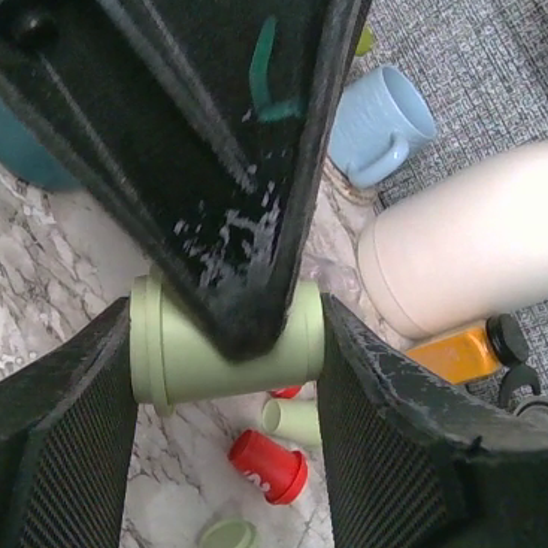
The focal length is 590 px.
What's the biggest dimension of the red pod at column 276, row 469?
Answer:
Maybe 2.0 in.
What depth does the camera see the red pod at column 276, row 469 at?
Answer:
Somewhere near 14.2 in.
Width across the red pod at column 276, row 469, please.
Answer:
Best guess: 1.1 in.
